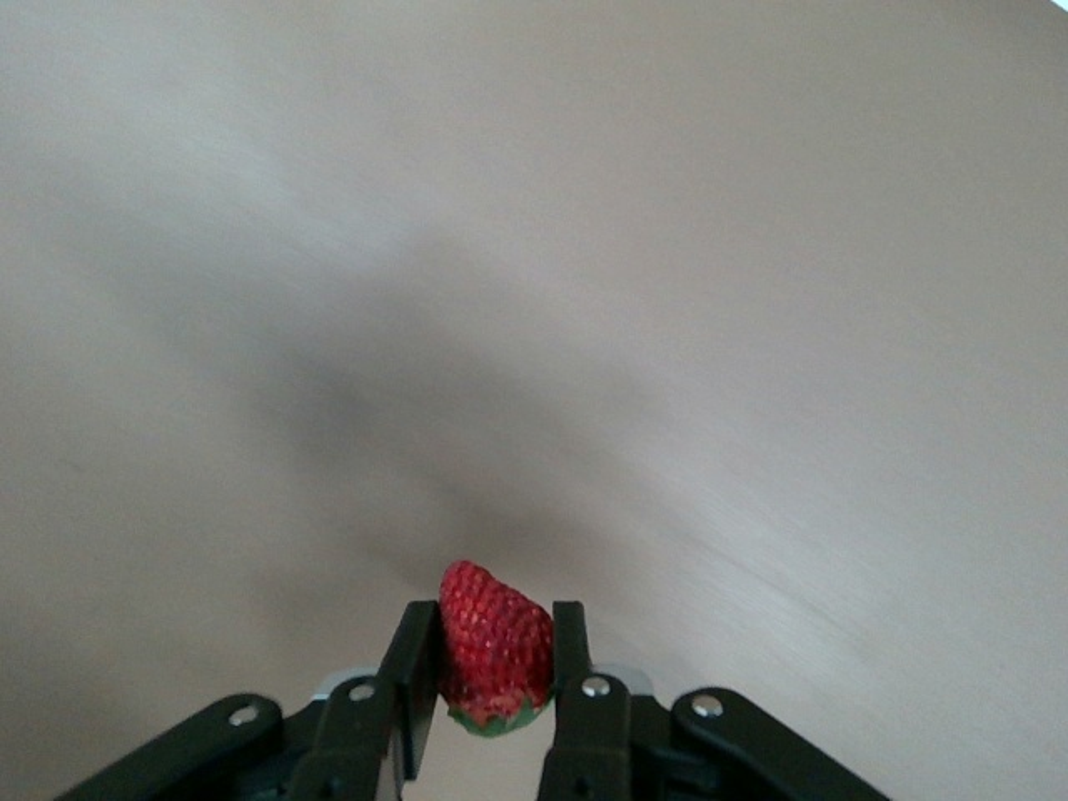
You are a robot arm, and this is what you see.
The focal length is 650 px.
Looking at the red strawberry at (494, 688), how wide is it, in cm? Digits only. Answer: 2.3
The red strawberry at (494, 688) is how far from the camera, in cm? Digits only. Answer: 13.3
